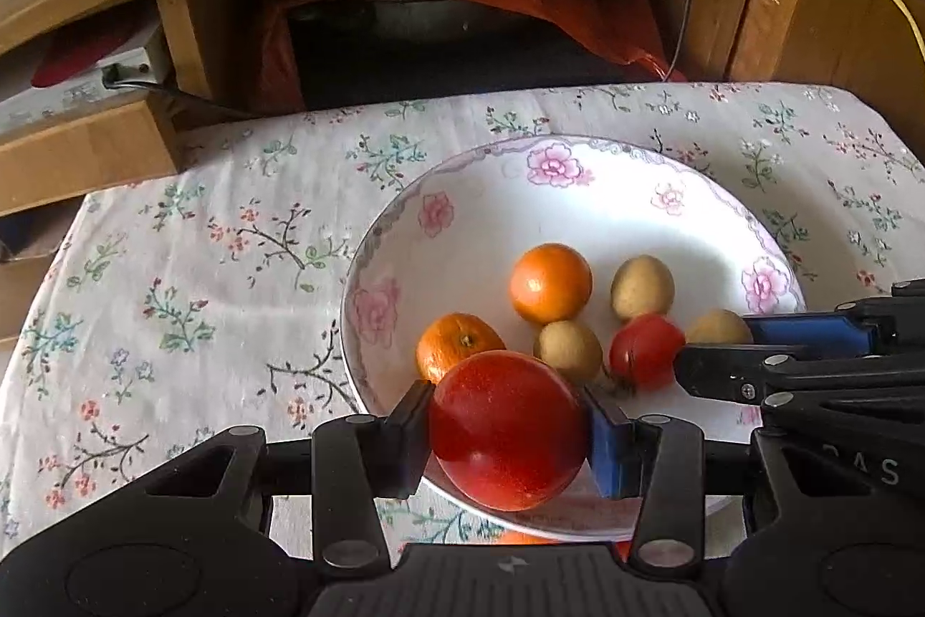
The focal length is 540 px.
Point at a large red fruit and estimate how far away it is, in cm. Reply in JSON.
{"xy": [506, 423], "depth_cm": 11.7}
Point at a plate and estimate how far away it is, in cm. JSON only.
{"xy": [443, 249], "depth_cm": 23.1}
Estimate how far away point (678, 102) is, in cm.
32.4
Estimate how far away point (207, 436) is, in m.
0.182
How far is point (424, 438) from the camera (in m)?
0.117
